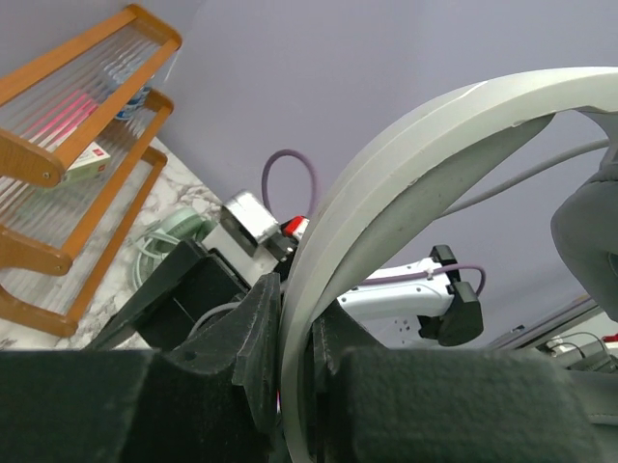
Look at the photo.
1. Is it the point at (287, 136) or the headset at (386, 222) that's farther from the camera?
The point at (287, 136) is deeper.
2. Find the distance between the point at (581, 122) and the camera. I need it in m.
0.700m from the camera.
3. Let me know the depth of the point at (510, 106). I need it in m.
Maybe 0.090m.
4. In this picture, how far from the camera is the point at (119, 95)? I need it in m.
About 0.515m.
